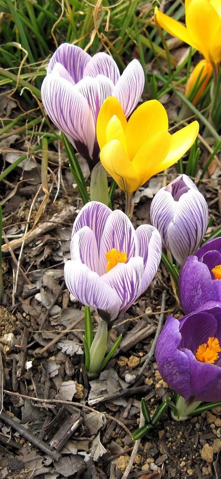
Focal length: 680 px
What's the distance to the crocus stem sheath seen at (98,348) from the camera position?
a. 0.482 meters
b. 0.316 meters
b
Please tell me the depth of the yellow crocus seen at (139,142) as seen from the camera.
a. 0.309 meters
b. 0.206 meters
a
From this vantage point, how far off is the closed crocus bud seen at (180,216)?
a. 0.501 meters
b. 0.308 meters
b
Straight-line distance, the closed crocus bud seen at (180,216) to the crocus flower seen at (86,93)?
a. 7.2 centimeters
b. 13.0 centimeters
a
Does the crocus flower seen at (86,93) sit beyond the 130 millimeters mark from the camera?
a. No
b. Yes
b
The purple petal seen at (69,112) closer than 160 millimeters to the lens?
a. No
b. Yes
a
